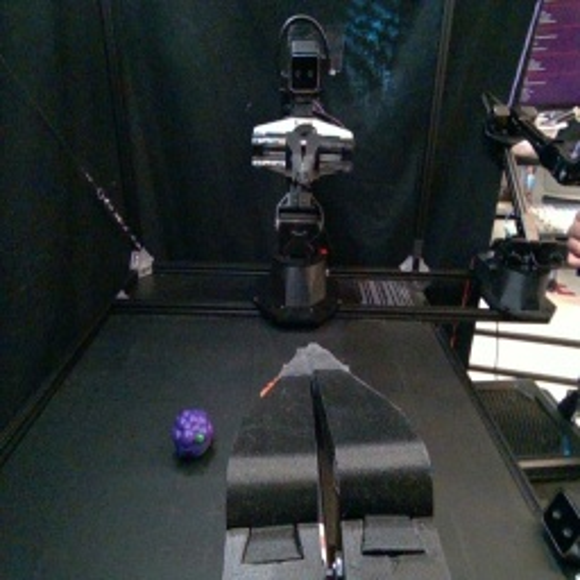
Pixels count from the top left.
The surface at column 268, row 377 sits 0.67 metres from the camera.
